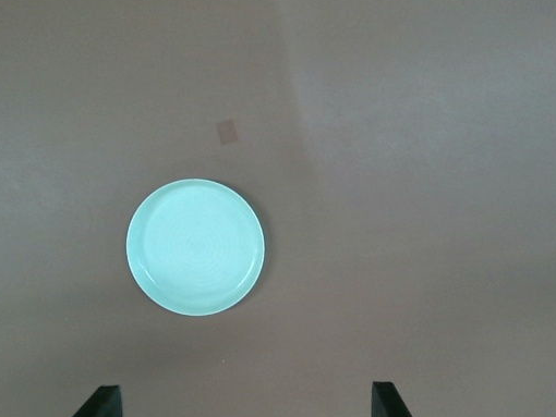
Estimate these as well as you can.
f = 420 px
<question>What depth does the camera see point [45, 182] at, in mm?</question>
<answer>574 millimetres.</answer>
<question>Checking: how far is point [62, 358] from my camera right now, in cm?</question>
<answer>Looks like 58.4 centimetres.</answer>
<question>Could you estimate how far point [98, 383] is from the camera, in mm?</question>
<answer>586 millimetres from the camera.</answer>
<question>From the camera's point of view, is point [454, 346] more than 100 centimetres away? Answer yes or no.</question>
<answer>no</answer>
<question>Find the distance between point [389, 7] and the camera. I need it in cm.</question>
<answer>56.8 centimetres or so.</answer>
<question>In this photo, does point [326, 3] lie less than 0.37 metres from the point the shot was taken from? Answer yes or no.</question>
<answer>no</answer>
